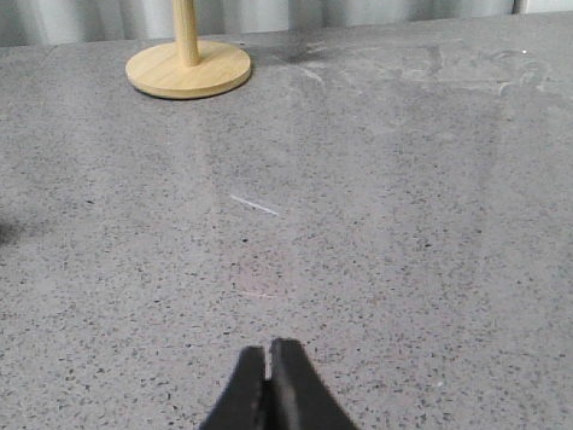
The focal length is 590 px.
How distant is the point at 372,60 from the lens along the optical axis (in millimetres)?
630

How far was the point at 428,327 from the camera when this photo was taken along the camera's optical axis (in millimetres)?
313

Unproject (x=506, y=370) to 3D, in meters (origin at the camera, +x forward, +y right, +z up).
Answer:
(0.289, 0.105, -0.074)

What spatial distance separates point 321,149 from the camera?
478 millimetres

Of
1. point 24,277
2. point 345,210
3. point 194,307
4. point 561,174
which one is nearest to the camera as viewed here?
point 194,307

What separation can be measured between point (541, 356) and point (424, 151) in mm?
210

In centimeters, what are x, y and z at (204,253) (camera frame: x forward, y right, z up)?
(37.0, -5.1, -2.4)

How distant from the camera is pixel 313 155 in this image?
46.9cm

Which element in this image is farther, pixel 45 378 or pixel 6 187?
pixel 6 187

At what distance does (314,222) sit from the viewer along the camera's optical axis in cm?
39.3

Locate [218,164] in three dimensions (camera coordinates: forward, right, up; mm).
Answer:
(461, -53, 39)

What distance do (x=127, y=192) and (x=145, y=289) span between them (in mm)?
112

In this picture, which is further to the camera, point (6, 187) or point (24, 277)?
point (6, 187)

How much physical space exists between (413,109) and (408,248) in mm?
200

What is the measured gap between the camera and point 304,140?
0.490 meters

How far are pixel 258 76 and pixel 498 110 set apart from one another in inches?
9.16

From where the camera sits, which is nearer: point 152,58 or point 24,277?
point 24,277

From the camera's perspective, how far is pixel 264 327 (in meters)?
0.316

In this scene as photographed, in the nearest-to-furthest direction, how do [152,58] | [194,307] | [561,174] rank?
[194,307] → [561,174] → [152,58]

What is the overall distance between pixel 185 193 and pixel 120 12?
0.399 metres

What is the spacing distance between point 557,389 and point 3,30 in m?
0.718

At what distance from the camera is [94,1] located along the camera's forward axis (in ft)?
2.355

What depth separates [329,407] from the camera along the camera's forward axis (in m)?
0.087
